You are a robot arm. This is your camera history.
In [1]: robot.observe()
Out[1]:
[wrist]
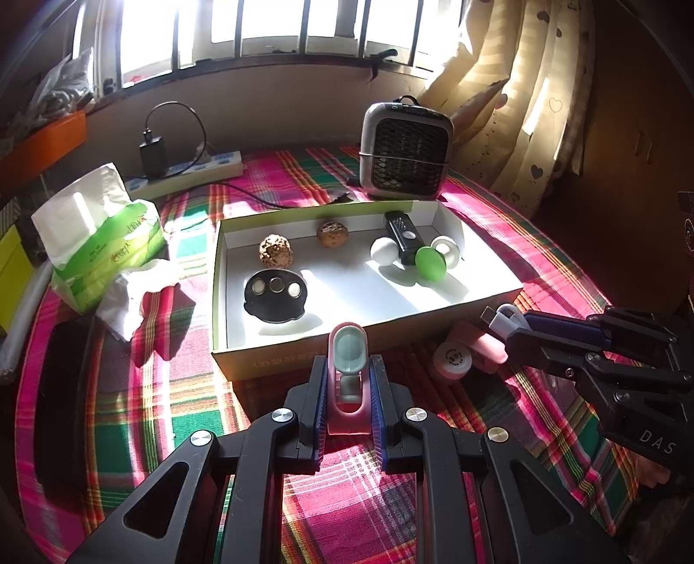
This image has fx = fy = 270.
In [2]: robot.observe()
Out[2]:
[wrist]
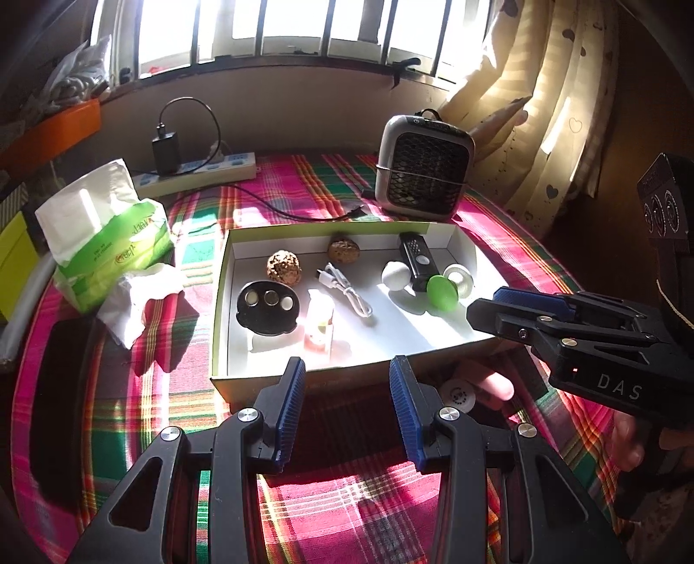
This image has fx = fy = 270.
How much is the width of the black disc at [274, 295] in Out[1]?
4.7 centimetres
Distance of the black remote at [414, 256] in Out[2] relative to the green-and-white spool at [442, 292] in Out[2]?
4.5 centimetres
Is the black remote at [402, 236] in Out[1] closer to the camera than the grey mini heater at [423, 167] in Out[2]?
Yes
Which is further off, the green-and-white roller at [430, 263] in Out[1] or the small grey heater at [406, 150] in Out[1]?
The small grey heater
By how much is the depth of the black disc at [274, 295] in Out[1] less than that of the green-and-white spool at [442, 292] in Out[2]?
3.0 centimetres
